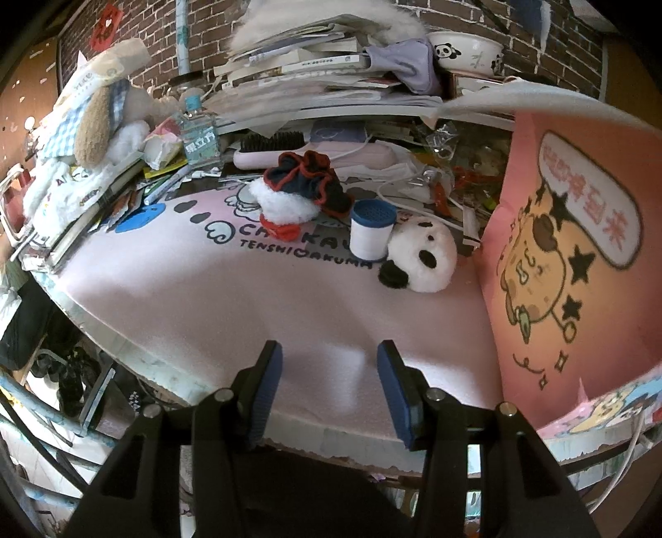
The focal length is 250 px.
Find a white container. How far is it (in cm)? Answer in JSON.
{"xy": [373, 217], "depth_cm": 15.6}
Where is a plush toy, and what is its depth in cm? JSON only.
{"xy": [421, 260], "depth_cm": 14.6}
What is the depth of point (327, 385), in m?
0.121
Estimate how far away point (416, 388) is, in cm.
7.7
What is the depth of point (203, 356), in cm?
13.1
